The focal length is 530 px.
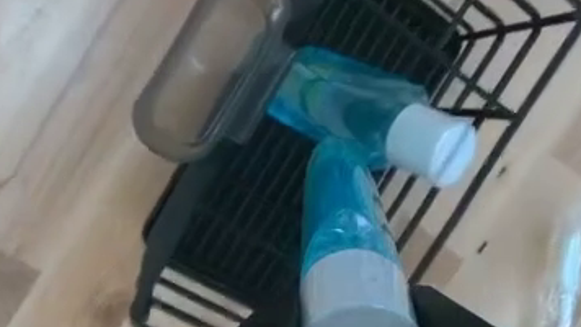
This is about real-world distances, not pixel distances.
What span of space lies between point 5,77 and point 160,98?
0.371 feet

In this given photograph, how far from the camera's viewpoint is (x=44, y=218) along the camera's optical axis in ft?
0.780

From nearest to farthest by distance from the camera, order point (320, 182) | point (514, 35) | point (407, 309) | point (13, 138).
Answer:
point (407, 309)
point (320, 182)
point (13, 138)
point (514, 35)

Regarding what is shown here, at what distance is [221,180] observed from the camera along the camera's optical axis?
244 mm

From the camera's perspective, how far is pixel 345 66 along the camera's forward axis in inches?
8.30

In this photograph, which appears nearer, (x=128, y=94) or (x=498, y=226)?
(x=128, y=94)

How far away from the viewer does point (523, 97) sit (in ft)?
0.897

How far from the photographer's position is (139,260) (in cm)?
24.7

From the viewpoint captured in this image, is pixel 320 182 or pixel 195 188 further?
pixel 195 188

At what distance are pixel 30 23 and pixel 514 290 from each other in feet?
0.897

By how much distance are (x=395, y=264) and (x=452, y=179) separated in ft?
0.251

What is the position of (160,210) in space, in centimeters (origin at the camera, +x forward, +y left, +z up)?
(23.8, 5.8, -2.1)

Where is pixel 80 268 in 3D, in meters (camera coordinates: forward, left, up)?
(0.243, 0.097, -0.049)

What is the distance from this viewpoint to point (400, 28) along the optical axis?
0.254 meters

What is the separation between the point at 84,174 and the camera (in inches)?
9.39

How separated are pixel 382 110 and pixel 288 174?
0.259 ft

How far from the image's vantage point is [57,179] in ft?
0.777

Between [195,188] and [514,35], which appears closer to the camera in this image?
[195,188]

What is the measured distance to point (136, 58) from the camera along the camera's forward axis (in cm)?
23.7

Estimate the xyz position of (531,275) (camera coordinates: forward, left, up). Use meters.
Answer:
(0.288, -0.136, -0.063)

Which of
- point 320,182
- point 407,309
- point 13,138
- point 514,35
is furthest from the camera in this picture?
point 514,35

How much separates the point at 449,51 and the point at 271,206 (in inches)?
4.53
